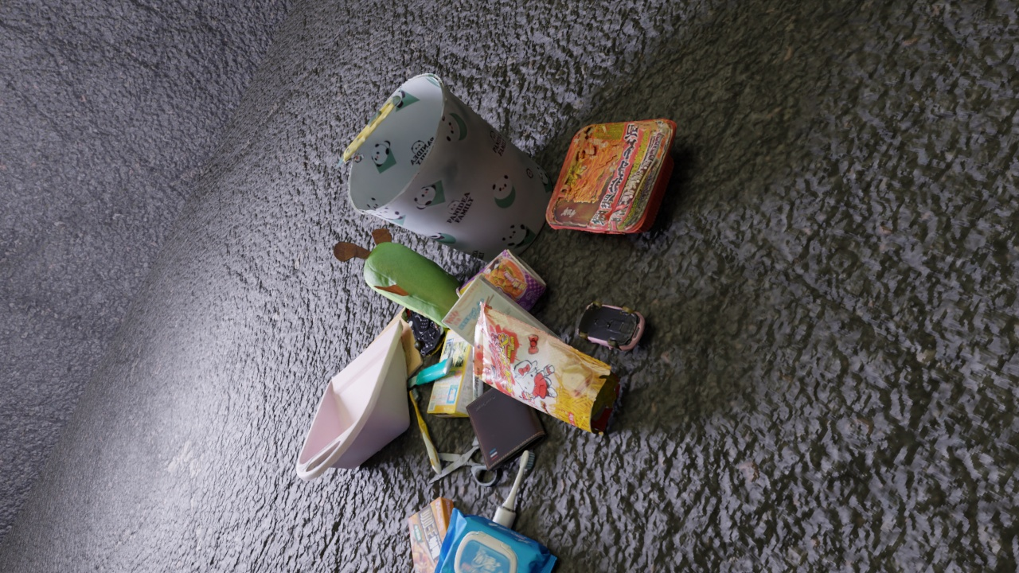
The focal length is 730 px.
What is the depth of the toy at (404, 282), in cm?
118.6
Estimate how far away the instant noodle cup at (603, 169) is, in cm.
100.6
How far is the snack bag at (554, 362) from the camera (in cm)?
93.7
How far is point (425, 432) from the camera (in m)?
1.147
